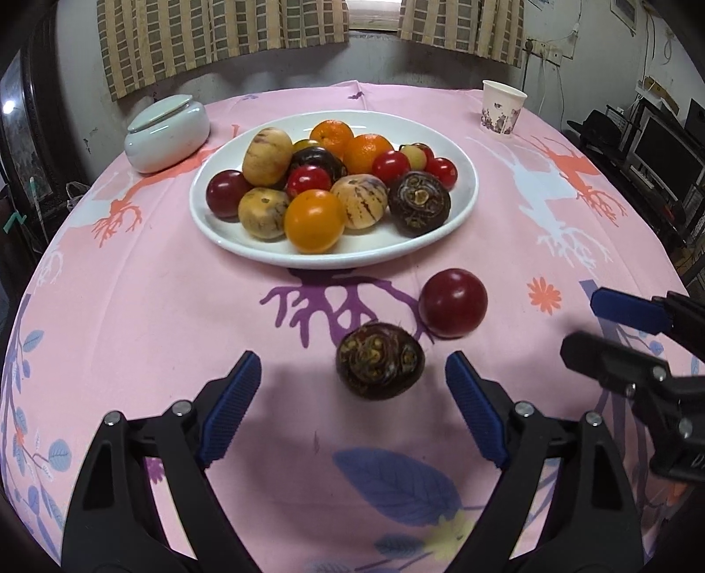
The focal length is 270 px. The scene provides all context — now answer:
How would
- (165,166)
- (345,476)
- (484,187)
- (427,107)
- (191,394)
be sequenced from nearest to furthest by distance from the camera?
(345,476)
(191,394)
(484,187)
(165,166)
(427,107)

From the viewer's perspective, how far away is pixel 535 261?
0.190 m

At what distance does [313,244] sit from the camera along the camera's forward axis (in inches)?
6.38

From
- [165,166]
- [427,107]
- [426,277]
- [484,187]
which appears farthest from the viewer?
[427,107]

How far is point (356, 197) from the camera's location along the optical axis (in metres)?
0.169

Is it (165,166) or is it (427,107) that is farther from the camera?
(427,107)

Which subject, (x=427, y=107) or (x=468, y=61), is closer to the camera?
(x=427, y=107)

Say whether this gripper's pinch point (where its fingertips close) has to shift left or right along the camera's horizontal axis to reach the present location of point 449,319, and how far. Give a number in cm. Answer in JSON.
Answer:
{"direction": "right", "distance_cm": 5.2}

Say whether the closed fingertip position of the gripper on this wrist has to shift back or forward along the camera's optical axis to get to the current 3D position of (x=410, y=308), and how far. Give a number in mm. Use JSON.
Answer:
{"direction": "forward", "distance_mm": 35}

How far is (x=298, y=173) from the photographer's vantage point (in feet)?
0.566

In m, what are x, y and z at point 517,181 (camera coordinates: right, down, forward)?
(0.194, -0.115, 0.259)

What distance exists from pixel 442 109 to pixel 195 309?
17.94 inches

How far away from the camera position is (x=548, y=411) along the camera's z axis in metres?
0.120

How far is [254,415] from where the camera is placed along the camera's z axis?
0.127m

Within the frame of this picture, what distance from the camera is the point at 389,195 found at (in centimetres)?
17.7

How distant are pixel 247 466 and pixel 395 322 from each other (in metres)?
0.119

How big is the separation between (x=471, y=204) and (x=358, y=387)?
0.466 feet

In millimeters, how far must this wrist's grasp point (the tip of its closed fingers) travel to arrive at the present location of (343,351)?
5

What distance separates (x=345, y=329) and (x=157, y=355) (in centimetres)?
12.9

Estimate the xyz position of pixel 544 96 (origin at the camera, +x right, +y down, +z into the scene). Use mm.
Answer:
(848, -811, 754)

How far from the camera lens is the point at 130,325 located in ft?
0.495

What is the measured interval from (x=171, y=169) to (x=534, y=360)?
17.45 inches

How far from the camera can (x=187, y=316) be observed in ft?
0.525

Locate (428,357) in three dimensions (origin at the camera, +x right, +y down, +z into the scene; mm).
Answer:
(44, 44, 147)

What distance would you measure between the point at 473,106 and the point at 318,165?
1.373 ft

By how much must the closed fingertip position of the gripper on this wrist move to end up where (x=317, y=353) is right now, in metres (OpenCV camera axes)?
(-0.019, 0.007, 0.018)

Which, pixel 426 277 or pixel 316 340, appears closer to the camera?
pixel 316 340
